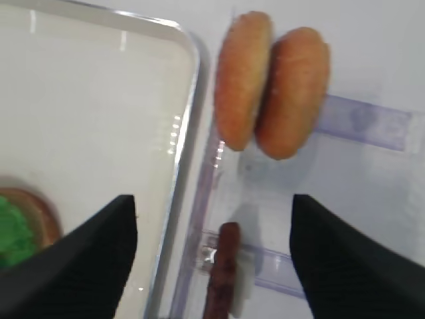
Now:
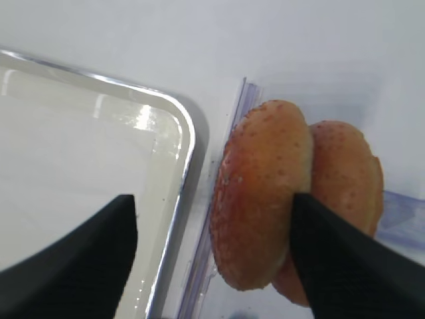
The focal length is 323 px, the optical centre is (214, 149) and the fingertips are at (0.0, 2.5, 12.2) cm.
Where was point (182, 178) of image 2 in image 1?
[190, 96]
